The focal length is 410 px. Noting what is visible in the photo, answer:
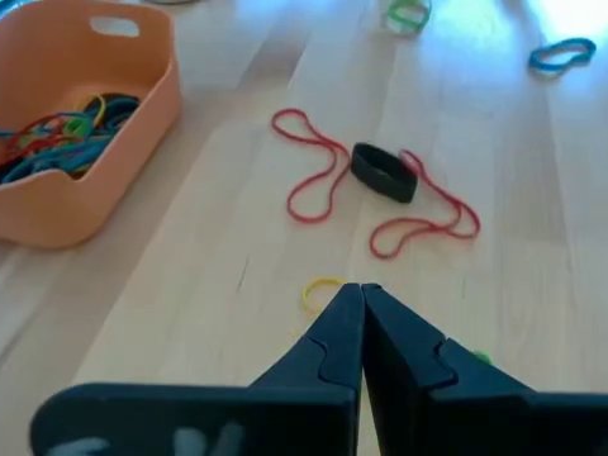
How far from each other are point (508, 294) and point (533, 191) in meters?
0.09

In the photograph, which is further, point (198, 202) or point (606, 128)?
point (606, 128)

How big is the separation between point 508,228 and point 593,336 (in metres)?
0.08

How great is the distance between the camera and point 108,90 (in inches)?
15.40

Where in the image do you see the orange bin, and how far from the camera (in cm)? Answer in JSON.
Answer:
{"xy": [42, 120], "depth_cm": 33.5}

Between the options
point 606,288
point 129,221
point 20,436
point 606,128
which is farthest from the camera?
point 606,128

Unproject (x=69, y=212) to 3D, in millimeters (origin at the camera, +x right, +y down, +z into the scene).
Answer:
(-148, -10, 258)

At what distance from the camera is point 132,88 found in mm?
388

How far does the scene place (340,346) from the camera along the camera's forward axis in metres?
0.07

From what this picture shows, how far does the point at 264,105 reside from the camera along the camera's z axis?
0.38 meters

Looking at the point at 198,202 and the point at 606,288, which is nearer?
the point at 606,288

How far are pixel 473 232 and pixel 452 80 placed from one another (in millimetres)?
178

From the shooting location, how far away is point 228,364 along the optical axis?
234 mm

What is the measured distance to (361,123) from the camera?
355mm

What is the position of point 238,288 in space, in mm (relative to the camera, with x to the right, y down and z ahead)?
(-42, 39, 264)

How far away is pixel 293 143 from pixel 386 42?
17.9 centimetres

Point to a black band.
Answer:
(383, 174)

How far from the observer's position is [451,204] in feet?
0.97

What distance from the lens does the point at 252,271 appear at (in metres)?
0.27
